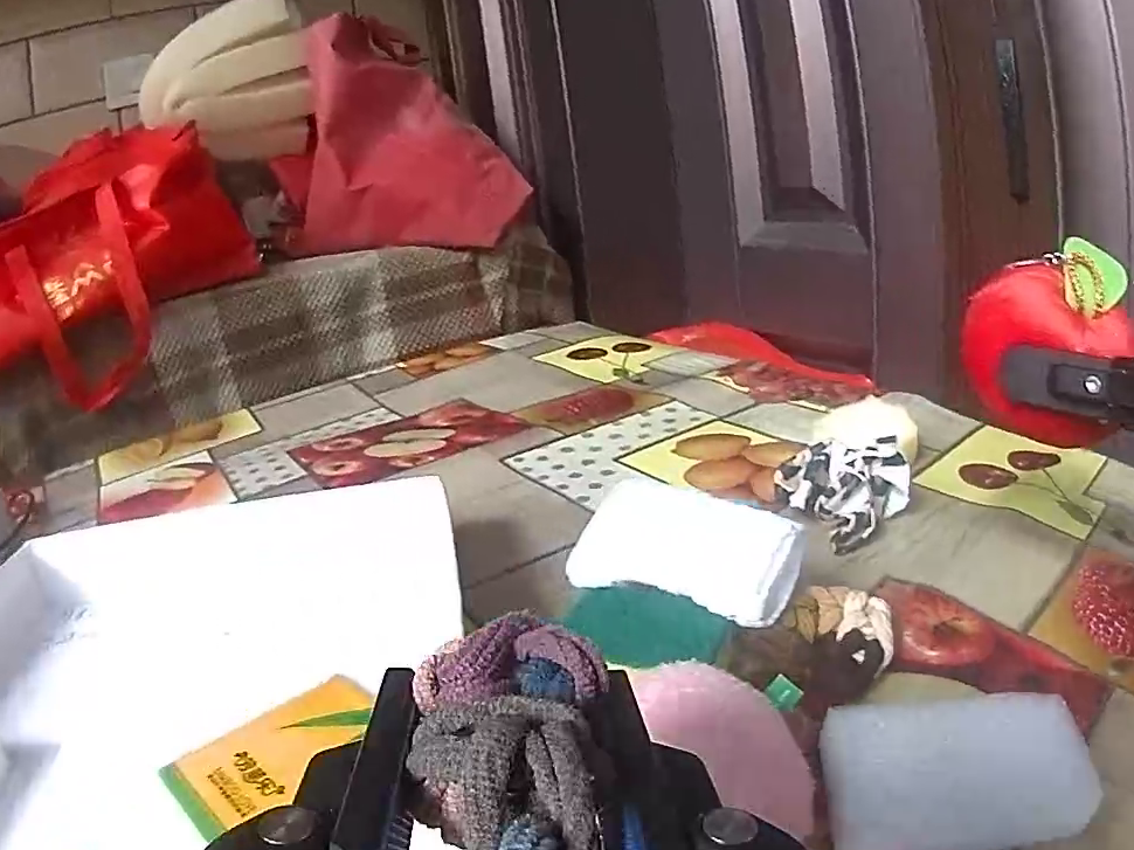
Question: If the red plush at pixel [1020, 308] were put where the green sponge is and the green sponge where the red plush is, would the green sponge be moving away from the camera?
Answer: No.

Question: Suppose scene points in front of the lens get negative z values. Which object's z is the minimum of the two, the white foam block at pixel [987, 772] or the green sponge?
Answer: The green sponge.

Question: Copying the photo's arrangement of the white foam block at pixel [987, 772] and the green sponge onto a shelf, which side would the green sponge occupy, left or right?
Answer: Left.

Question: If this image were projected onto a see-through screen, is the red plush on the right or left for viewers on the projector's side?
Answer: Right.

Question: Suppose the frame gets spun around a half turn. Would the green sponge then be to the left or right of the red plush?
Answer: Right.

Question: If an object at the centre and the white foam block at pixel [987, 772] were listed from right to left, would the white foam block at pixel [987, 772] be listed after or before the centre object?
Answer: Before.

